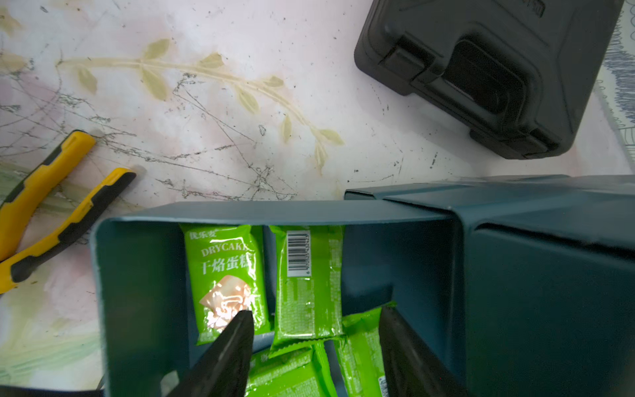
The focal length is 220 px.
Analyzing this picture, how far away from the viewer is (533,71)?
202mm

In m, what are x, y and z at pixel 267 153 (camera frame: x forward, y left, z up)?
(0.218, 0.046, 0.038)

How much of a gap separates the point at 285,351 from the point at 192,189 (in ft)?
0.493

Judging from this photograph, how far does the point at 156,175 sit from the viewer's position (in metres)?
0.199

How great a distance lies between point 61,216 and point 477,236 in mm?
292

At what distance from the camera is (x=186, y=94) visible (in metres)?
0.200

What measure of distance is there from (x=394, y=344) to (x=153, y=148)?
22.6 centimetres

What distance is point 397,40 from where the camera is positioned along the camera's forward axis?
0.580 ft

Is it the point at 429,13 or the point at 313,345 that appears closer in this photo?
the point at 313,345

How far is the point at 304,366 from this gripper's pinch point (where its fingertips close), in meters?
0.071

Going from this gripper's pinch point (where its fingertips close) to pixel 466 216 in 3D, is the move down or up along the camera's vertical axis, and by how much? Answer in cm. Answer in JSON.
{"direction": "up", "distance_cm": 4.3}

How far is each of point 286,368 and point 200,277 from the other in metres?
0.077

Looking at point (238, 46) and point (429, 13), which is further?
point (238, 46)

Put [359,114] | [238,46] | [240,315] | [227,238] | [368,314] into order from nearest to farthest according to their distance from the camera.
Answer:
[240,315]
[227,238]
[368,314]
[238,46]
[359,114]

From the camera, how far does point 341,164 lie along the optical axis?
23.5cm

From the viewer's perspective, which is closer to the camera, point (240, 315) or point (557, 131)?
point (240, 315)

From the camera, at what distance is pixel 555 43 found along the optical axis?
204mm

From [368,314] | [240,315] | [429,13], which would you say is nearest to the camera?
[240,315]

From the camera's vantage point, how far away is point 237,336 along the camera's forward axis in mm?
76

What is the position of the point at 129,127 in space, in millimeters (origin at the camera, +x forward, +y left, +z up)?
(192, 160, 55)

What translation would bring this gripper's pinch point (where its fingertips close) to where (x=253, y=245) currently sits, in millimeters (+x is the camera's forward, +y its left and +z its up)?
(39, 37, 23)

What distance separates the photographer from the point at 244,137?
213mm

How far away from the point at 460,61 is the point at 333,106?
128 millimetres

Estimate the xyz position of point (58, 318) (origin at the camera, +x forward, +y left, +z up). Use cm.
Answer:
(19.0, 21.9, -9.8)

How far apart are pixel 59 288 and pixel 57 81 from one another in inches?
6.29

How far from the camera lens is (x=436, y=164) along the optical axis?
260mm

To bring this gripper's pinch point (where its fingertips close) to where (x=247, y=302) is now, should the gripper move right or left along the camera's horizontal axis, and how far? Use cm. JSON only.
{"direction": "left", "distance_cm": 4.1}
